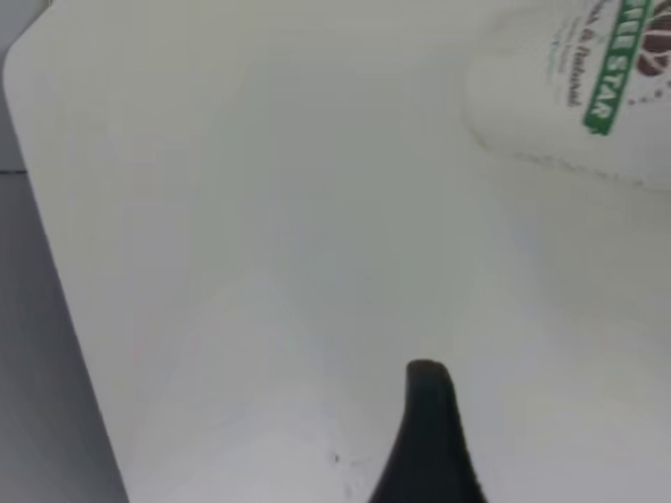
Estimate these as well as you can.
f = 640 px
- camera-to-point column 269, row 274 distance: 17 inches
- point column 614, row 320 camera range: 12 inches
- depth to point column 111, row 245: 20 inches
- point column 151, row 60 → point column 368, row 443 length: 12 inches
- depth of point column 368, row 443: 16 inches
